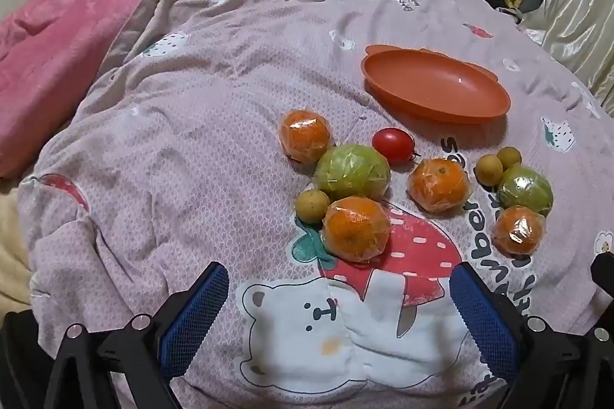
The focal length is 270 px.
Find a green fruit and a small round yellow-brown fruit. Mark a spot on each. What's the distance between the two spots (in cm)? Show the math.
Green fruit: at (349, 169), depth ≈ 17.1 cm
Small round yellow-brown fruit: at (311, 203), depth ≈ 16.8 cm
Offset in the image plane ≈ 3.1 cm
Depth offset = 17.1 − 16.8 = 0.3 cm
Straight-line distance = √(offset in the image plane² + depth offset²) = √(3.1² + 0.3²) = 3.1 cm
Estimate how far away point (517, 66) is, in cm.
33.2
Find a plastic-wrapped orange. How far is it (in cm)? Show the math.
Position in the image: (304, 133)
Edge pixels: (305, 110), (305, 163)
Span in the image = 163 − 110 = 53 px
True span ≈ 3.8 cm
Depth = focal length × true span / span in the image = 270 × 3.8 / 53 = 19.4 cm
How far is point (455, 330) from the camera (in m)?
0.15
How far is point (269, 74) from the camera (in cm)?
25.1
